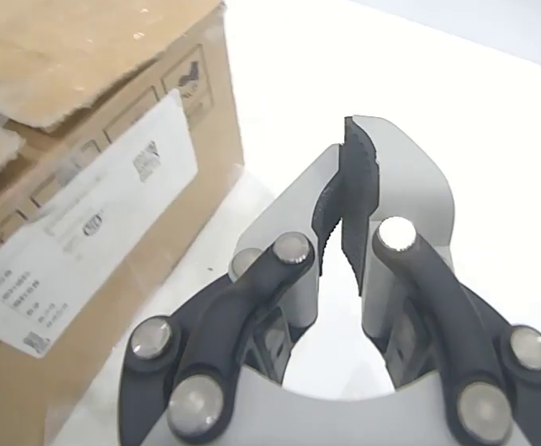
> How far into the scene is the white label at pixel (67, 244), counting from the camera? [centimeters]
19.4 cm.
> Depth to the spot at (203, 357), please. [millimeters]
72 mm.
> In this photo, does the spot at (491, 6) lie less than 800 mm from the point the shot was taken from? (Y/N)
N.
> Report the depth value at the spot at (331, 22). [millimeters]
449 mm.
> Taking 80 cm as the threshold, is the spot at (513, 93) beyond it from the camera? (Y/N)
N.
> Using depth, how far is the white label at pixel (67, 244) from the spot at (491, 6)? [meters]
1.941 m.
